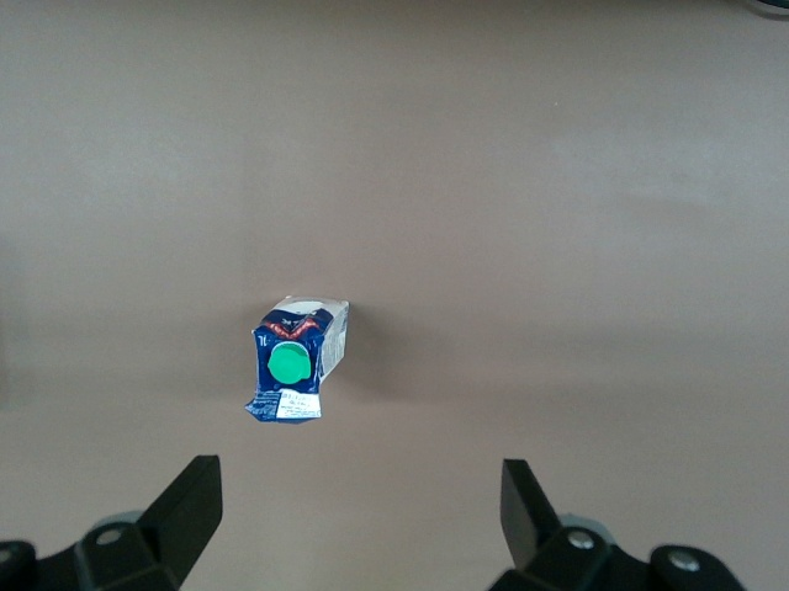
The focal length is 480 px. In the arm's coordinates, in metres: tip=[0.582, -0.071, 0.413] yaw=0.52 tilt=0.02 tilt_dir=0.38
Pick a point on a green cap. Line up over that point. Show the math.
Green cap: at (289, 363)
Where the gripper would land: (378, 306)
Gap right in the picture ≈ -0.070 m
Gap up in the picture ≈ -0.019 m
Picture right, in the arm's axes = (cos(yaw), sin(yaw)) = (cos(0.52), sin(0.52)) = (0.868, 0.497)
Picture up, in the arm's axes = (-sin(yaw), cos(yaw)) = (-0.497, 0.868)
Move = gap right × picture right + gap up × picture up = -0.070 × (0.868, 0.497) + (-0.019) × (-0.497, 0.868) = (-0.051, -0.051) m
Goal = tip + move = (0.582, -0.071) + (-0.051, -0.051) = (0.531, -0.122) m
Distance to move = √((-0.051)² + (-0.051)²) = 0.072 m
Lined up before the move (within 0.02 m)? 0.072 ≥ 0.02, so no
